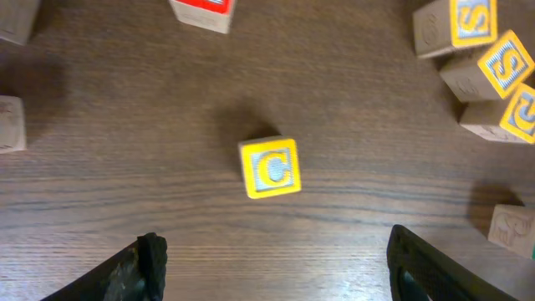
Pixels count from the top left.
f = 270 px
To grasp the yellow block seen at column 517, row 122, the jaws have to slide right.
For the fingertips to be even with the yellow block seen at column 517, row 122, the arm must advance 9.1 centimetres.
